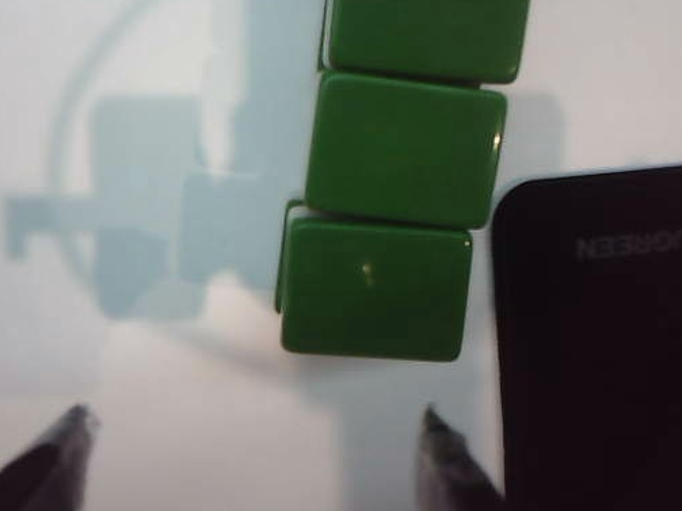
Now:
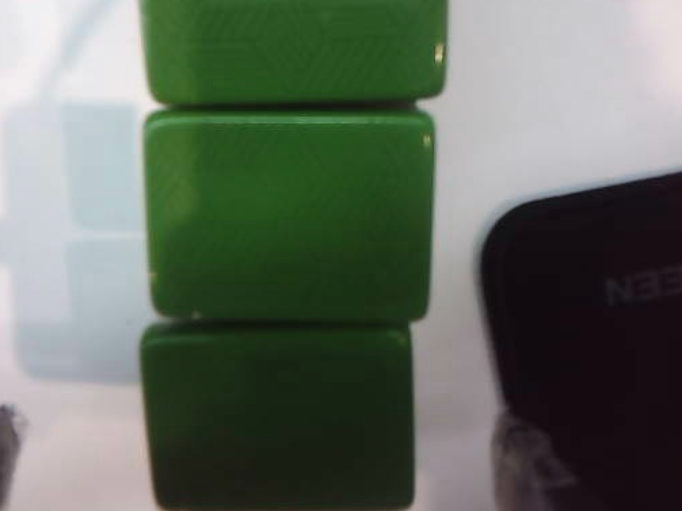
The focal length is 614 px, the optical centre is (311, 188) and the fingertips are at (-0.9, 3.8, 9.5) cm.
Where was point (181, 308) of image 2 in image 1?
[327, 204]
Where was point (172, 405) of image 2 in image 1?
[308, 272]
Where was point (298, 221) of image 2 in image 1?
[416, 153]
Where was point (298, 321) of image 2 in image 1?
[402, 222]
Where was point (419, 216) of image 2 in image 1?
[491, 159]
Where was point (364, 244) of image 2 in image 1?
[454, 173]
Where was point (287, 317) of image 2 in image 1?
[397, 216]
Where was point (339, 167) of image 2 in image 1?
[447, 121]
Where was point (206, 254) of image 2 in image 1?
[351, 168]
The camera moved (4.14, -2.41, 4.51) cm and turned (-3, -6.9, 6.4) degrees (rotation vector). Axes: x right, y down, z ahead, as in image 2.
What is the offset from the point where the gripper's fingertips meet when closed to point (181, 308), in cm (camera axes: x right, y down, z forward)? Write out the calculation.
In image 1: (327, 204)
Lens distortion: small
With the camera's turn undone = (327, 204) rotated by (3, 6.9, -6.4) degrees = (401, 166)
Shift in x = 401 - 181 = 220 px
Pixels from centre = 401 - 311 = 90 px
Depth = (focal length * move right - pixels from centre * move ahead) / shift = (614 * 4.14 - 90 * 4.51) / 220 = (2541.96 - 405.9) / 220 = 2136.06 / 220 = 9.7 cm
Right of the camera = (x - centre x) * depth / focal length = (181 - 311) * 9.7 / 614 = -2.1 cm
Down from the camera = (y - centre y) * depth / focal length = (308 - 188) * 9.7 / 614 = 1.9 cm
Offset = (right, down, depth) - fingertips = (-2.1, 1.9, 9.7) - (-0.9, 3.8, 9.5) = (-1.2, -1.9, 0.2) cm
Between the fingers? maybe
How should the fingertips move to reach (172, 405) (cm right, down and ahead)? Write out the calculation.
In image 1: (308, 272)
Lens distortion: small
With the camera's turn undone = (308, 272) rotated by (3, 6.9, -6.4) degrees = (390, 236)
Shift in x = 390 - 172 = 218 px
Pixels from centre = 390 - 311 = 79 px
Depth = (focal length * move right - pixels from centre * move ahead) / shift = (614 * 4.14 - 79 * 4.51) / 218 = (2541.96 - 356.29) / 218 = 2185.67 / 218 = 10.0 cm
Right of the camera = (x - centre x) * depth / focal length = (172 - 311) * 10.0 / 614 = -2.3 cm
Down from the camera = (y - centre y) * depth / focal length = (405 - 188) * 10.0 / 614 = 3.5 cm
Offset = (right, down, depth) - fingertips = (-2.3, 3.5, 10.0) - (-0.9, 3.8, 9.5) = (-1.4, -0.3, 0.5) cm
Between the fingers? maybe
